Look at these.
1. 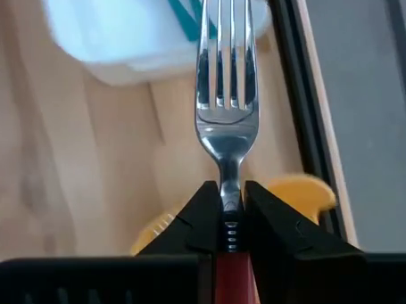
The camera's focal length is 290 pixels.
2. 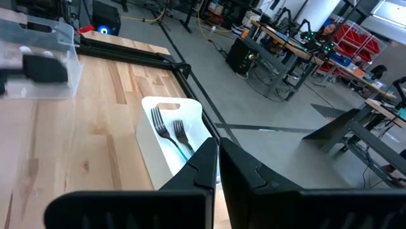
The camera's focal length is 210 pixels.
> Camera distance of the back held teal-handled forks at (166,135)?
Around 41.9 centimeters
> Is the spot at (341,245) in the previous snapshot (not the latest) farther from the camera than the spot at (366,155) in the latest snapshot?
No
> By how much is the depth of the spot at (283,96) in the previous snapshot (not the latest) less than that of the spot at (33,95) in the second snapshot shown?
10.7 centimeters
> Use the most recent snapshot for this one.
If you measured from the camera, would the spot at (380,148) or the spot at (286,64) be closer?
The spot at (380,148)
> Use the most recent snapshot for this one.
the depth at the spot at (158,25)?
Around 383.1 centimeters
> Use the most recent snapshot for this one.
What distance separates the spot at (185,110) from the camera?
Around 45.7 centimeters
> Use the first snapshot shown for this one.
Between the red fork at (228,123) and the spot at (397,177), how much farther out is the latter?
Around 118.8 centimeters
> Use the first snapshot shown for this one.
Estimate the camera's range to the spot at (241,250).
Around 8.8 centimeters
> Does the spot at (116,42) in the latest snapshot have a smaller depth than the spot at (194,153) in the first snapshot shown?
No
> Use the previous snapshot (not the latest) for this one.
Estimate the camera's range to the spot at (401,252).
Around 127.1 centimeters
